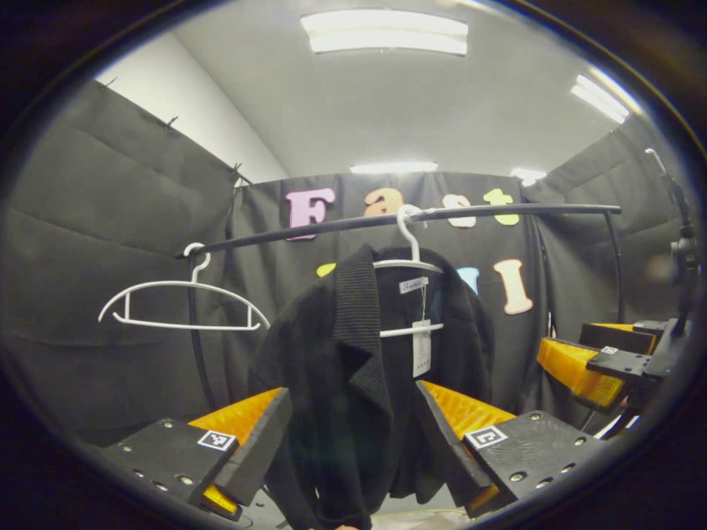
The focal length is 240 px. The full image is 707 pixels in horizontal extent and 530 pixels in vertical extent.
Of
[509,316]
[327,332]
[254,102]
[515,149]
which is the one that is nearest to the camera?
[327,332]

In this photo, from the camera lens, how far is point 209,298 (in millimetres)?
1021

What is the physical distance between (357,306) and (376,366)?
0.068 m

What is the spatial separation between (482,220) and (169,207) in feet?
4.959

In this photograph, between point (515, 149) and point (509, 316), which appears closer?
point (509, 316)

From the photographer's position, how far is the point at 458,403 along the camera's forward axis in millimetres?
105

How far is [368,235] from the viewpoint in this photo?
45.80 inches

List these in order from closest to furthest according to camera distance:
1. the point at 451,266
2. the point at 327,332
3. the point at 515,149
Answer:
the point at 327,332
the point at 451,266
the point at 515,149

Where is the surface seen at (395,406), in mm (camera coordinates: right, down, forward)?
(60, 221, 267)

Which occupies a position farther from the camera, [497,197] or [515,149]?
[515,149]

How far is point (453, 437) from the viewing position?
0.070 meters

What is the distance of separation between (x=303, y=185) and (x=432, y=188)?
76.2 centimetres

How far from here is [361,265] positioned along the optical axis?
25.2 cm

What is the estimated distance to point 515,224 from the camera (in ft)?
3.229

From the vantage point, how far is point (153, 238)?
71.3 cm

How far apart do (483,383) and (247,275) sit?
3.826 ft

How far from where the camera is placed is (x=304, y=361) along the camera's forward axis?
0.205 meters

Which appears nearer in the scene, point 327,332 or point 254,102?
point 327,332

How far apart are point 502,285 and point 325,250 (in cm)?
87.1

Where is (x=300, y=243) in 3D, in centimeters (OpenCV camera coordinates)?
(-27.4, -13.0, 120.2)

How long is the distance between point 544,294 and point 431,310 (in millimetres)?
896

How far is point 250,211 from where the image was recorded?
4.284 feet

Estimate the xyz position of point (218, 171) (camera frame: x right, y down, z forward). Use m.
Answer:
(-0.824, -0.658, 1.174)
